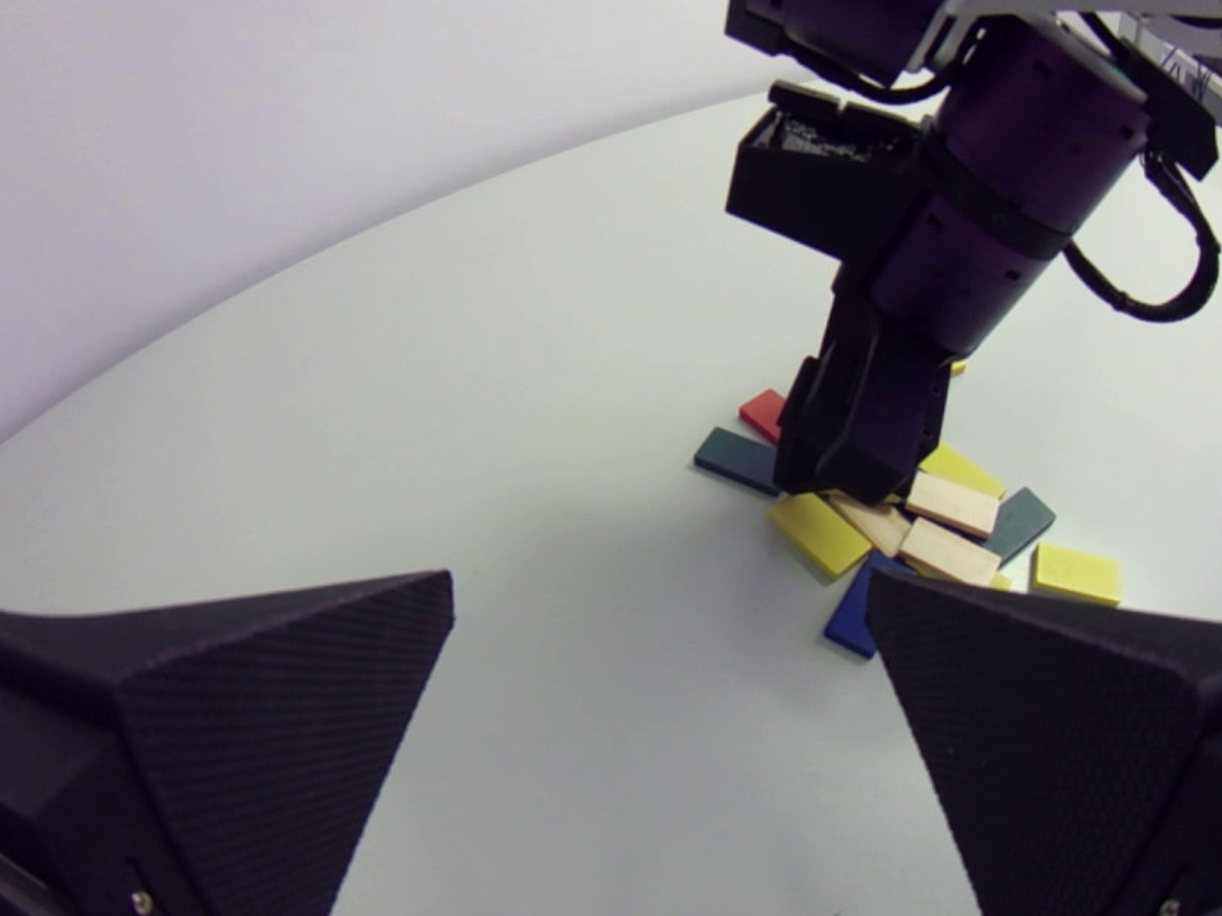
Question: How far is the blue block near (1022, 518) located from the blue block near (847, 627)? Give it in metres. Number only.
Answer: 0.096

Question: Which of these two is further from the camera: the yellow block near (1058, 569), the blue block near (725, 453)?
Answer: blue block

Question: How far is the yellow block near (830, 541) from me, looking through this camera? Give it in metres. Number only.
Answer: 0.261

